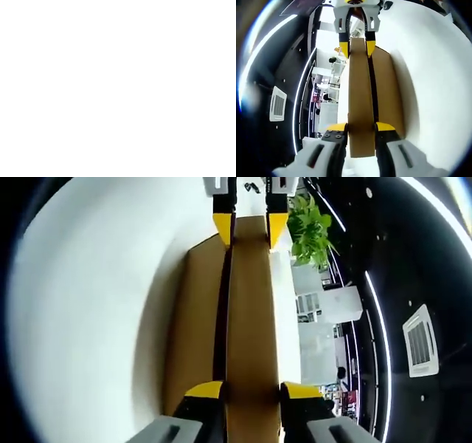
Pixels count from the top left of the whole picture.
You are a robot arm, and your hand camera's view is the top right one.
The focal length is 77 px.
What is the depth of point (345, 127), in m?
0.100
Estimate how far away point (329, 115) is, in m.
1.002
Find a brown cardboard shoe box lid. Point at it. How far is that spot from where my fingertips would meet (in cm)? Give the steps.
Where the fingertips would meet: at (357, 119), depth ≈ 12.4 cm
Brown cardboard shoe box lid: at (359, 91), depth ≈ 13.5 cm
Forward = object depth - fingertip depth = 13.5 - 12.4 = 1.1 cm
Right of the fingertips ≈ 0.4 cm
Down from the fingertips ≈ -4.7 cm
Distance = √(forward² + right² + down²) = √(1.1² + 0.4² + (-4.7)²) = 4.8 cm
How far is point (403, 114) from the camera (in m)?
0.177
